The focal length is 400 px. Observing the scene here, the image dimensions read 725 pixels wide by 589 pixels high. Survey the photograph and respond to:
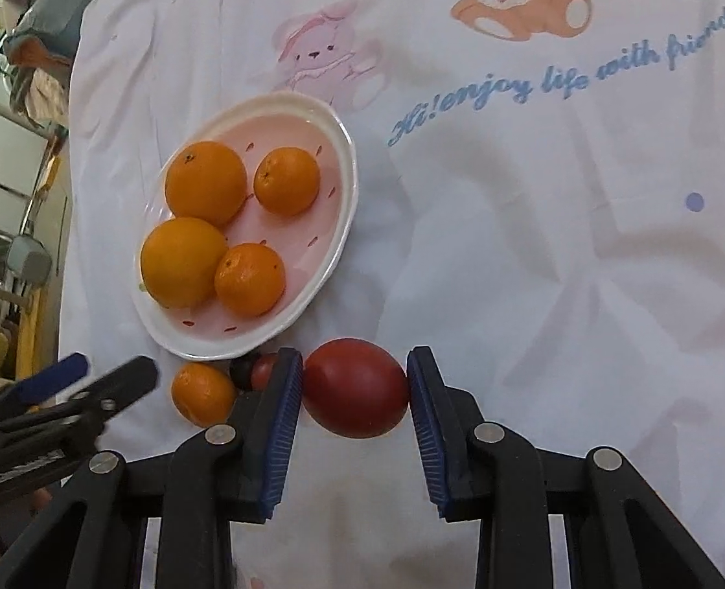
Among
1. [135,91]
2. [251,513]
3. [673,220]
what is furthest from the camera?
[135,91]

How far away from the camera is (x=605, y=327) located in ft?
0.521

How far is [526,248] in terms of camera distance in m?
0.177

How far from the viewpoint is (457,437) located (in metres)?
0.080

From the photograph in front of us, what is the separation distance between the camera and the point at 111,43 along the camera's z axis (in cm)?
38.1

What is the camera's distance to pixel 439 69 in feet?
0.710

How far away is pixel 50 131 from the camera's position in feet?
6.134

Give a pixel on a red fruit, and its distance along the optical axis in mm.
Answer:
(356, 396), 108 mm

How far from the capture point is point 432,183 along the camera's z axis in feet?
0.686

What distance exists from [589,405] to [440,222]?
0.386 ft

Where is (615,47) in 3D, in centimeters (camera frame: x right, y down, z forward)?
(15.8, -14.7, 17.4)

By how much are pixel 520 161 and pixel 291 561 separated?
0.245m

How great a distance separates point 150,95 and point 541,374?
1.469 feet

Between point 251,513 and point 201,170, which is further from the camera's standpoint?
point 201,170

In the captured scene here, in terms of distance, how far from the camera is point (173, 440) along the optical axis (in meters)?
0.243

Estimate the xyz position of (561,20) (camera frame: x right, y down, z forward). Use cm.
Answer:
(13.4, -17.6, 19.3)

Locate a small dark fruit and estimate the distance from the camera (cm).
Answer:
(241, 371), 22.7 cm

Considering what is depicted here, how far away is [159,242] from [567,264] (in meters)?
0.232

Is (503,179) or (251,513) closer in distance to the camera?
(251,513)
